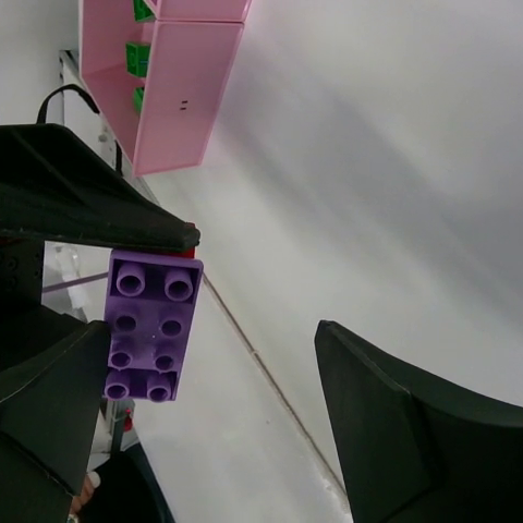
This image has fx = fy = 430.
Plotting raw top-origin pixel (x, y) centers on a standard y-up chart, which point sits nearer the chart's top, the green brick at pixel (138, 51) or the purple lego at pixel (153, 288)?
the purple lego
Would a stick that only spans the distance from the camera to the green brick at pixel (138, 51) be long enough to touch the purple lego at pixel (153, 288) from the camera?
yes
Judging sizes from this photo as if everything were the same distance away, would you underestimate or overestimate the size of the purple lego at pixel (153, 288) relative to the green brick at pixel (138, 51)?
overestimate
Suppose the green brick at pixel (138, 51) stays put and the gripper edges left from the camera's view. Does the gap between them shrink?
yes
